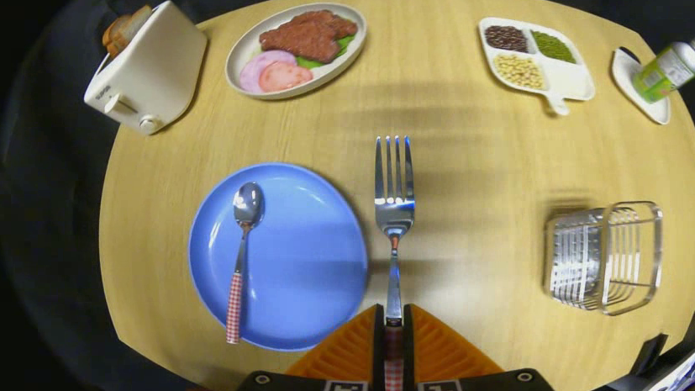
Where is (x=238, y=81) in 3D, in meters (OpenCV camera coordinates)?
(-0.155, -0.174, 0.327)

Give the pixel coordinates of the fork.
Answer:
(393, 208)

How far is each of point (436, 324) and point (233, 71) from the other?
15.84 inches

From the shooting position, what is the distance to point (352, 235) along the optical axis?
0.24 m

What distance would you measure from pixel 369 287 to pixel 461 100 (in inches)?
9.74

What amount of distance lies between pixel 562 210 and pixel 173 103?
1.671 feet

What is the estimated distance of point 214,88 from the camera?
14.03 inches

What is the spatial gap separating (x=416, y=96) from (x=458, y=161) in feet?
0.33

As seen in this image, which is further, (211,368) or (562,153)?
(211,368)

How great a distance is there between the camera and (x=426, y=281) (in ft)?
0.79

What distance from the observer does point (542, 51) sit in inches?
9.91

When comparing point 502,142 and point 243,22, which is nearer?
point 502,142

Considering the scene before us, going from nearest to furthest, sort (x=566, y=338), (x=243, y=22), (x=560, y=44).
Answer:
(x=566, y=338) < (x=560, y=44) < (x=243, y=22)

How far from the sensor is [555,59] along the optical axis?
0.24 m

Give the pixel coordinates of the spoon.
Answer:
(243,254)

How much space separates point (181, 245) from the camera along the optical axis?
1.020 ft

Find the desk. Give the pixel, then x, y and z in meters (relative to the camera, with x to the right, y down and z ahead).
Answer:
(487, 163), at (0.140, -0.038, 0.249)

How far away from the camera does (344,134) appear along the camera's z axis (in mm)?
290

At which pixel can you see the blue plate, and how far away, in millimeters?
(302, 264), 262 millimeters

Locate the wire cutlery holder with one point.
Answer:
(603, 256)

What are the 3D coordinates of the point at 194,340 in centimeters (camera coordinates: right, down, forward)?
(-22.4, 22.3, 28.5)

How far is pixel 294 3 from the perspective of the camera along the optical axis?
1.261 ft
